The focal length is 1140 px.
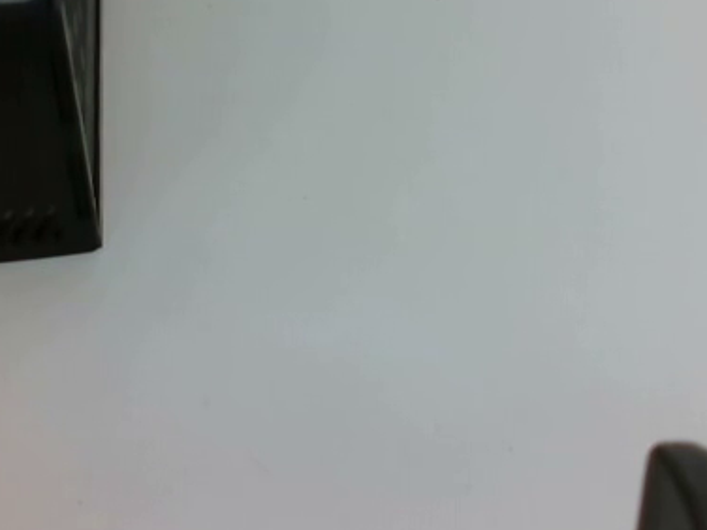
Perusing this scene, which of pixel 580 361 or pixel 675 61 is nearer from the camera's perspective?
pixel 580 361

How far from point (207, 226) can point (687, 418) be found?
161 millimetres

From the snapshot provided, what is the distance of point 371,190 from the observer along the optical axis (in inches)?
15.61

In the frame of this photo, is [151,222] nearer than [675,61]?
Yes

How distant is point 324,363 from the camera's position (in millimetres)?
337

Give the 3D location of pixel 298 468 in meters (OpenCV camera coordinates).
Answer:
(-0.015, 0.055, 0.309)

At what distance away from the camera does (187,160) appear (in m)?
0.407

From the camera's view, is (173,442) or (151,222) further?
(151,222)

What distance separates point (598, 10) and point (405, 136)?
4.84 inches

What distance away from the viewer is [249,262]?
369 mm

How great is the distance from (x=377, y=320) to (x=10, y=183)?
12.1 centimetres

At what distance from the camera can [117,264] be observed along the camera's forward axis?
366 millimetres

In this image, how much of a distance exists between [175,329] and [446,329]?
0.082 m

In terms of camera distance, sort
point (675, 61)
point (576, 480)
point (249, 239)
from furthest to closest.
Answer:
point (675, 61)
point (249, 239)
point (576, 480)

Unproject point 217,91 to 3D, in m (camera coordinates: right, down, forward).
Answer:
(-0.053, -0.068, 0.440)

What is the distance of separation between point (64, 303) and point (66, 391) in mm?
36

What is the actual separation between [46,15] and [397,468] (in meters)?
0.157

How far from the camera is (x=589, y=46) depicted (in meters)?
0.468

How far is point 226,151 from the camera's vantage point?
41.2 centimetres

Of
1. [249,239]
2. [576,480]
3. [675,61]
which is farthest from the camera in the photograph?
[675,61]

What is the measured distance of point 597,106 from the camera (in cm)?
43.7

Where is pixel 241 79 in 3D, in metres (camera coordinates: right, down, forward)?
(-0.044, -0.073, 0.445)

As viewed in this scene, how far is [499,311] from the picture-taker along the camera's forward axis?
35.5 centimetres
